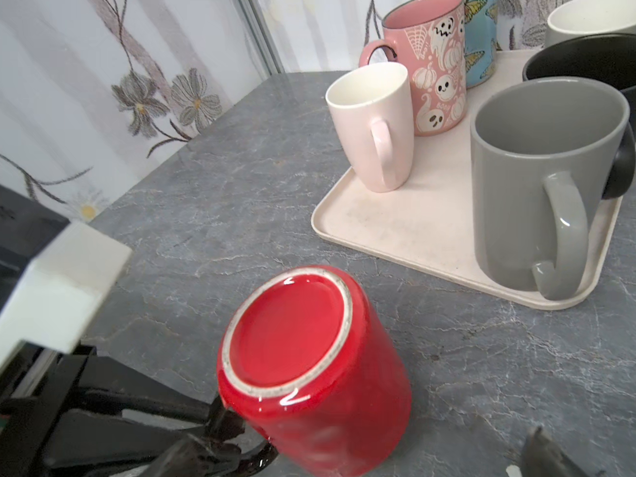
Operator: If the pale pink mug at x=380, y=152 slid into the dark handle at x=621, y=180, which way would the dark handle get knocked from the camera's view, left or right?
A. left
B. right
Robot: B.
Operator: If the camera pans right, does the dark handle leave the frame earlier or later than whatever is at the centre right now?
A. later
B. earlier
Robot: A.
